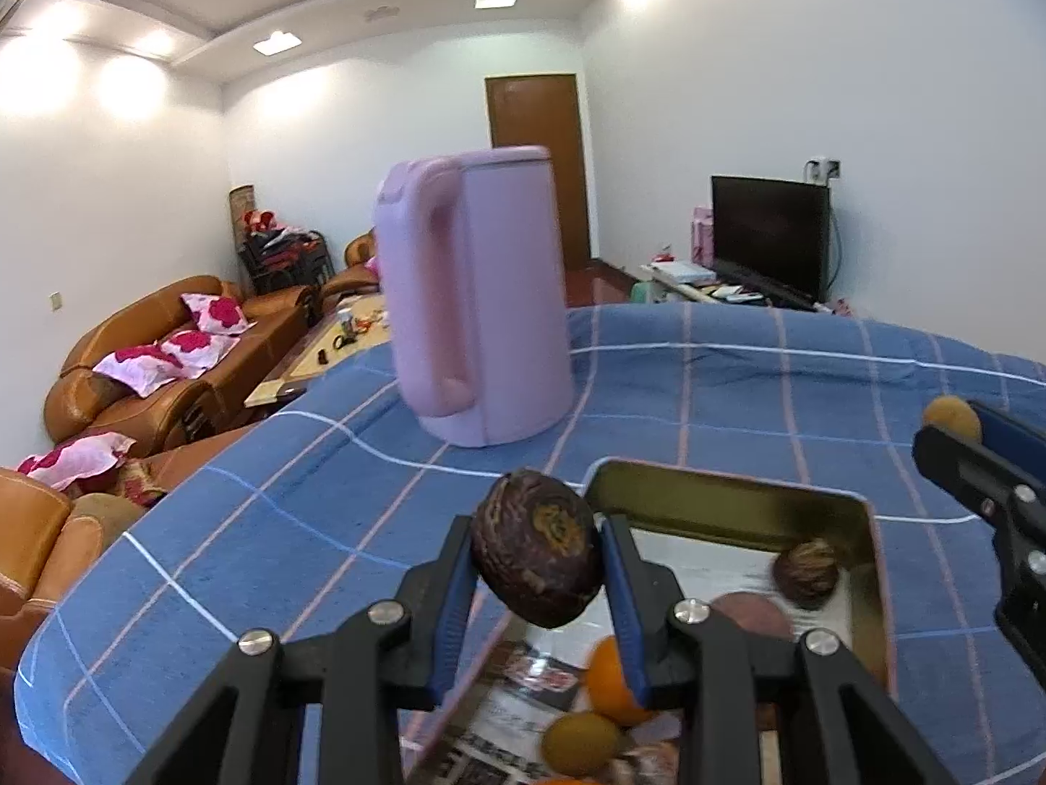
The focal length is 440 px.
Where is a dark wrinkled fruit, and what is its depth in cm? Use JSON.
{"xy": [538, 556], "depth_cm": 9.9}
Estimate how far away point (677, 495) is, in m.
0.23
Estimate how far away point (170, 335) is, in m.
1.93
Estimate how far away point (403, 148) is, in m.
3.38
